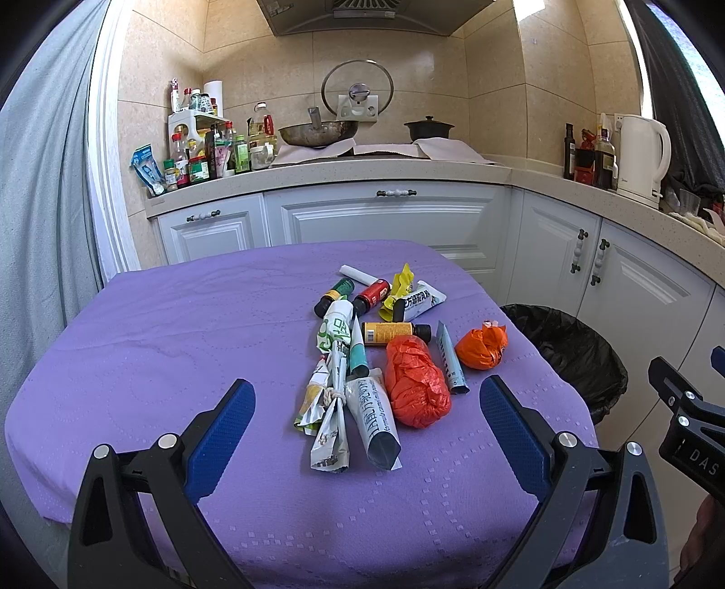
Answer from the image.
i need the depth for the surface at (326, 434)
17.6 cm
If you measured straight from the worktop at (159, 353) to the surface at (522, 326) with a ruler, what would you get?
58.8 cm
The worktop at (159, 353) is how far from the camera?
27.0 cm
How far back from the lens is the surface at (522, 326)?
46.9 cm
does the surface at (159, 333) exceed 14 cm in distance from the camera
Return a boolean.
True
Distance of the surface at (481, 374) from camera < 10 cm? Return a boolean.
False
